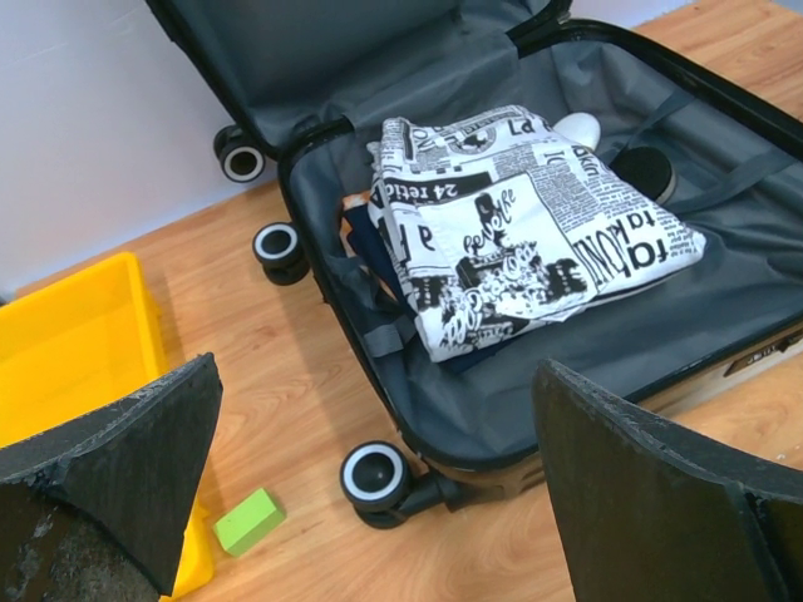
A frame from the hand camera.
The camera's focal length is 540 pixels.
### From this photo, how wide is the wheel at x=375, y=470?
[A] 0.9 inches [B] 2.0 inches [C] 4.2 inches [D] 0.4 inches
B

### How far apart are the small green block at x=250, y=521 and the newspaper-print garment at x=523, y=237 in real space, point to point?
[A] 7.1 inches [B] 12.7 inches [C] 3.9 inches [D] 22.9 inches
B

